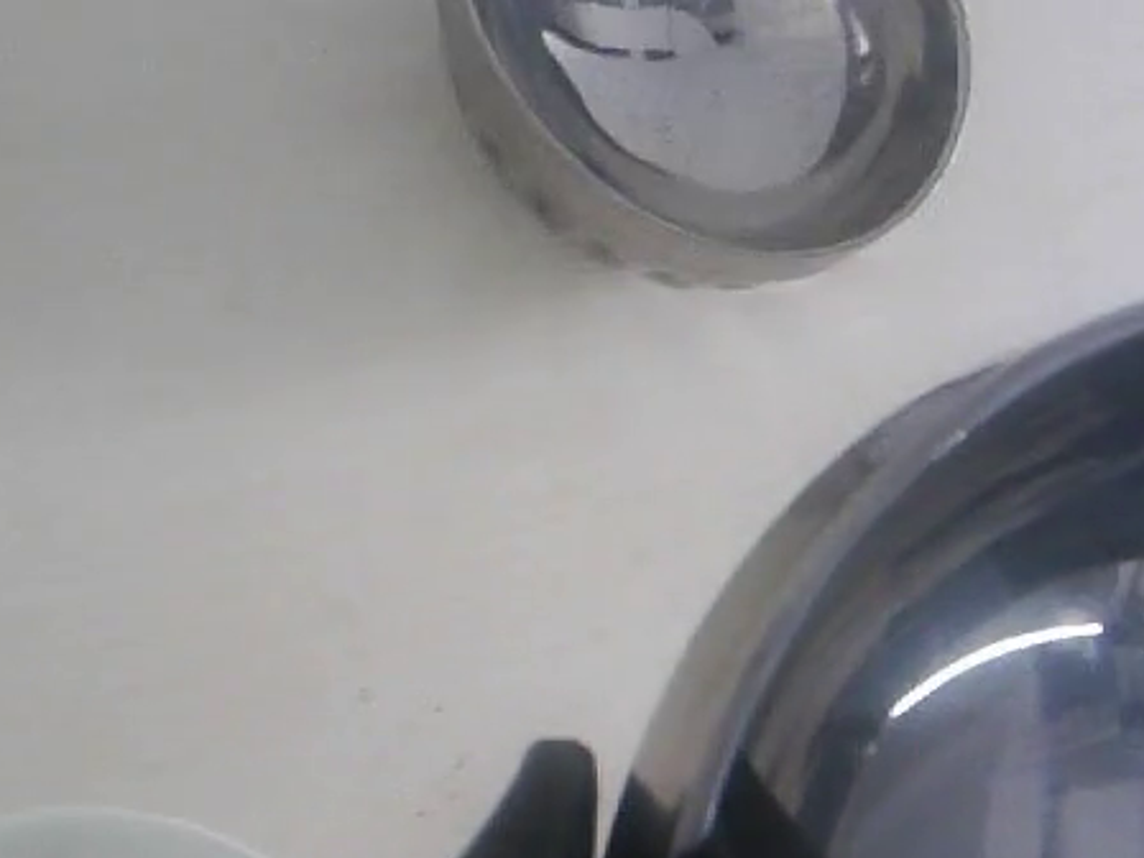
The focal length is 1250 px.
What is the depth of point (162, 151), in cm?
31.2
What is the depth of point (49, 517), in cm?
28.3
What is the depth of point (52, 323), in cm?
29.3
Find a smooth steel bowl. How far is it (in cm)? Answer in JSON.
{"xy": [713, 141], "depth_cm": 37.3}
